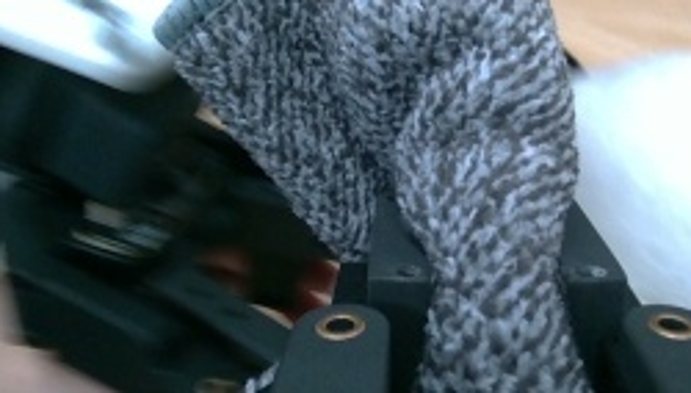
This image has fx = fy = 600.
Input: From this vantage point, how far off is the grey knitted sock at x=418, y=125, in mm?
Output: From where the picture was taken, the grey knitted sock at x=418, y=125 is about 82 millimetres away.
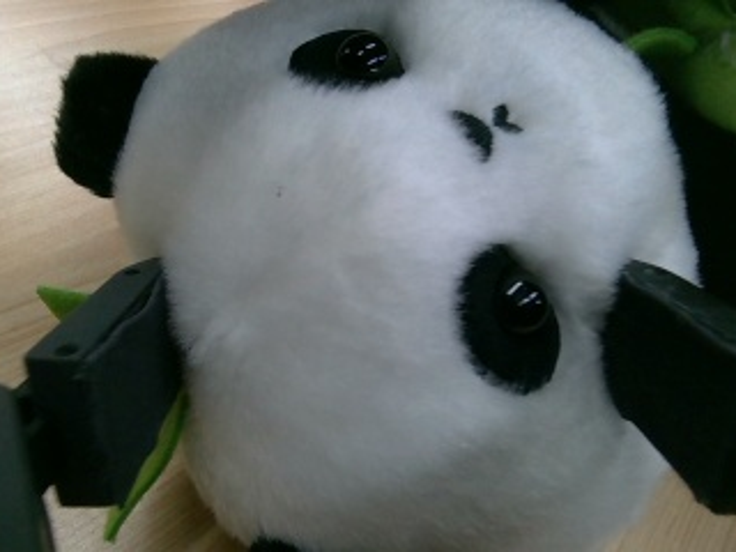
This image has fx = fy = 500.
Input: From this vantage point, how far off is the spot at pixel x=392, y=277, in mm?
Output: From where the picture was taken, the spot at pixel x=392, y=277 is about 74 millimetres away.
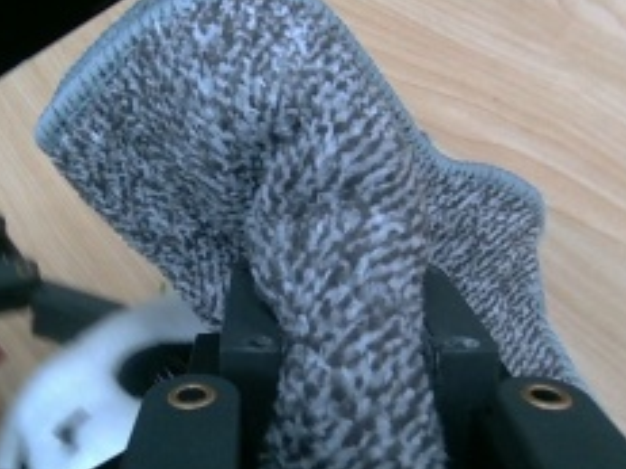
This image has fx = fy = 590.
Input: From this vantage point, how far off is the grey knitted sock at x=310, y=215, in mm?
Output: From where the picture was taken, the grey knitted sock at x=310, y=215 is about 85 millimetres away.
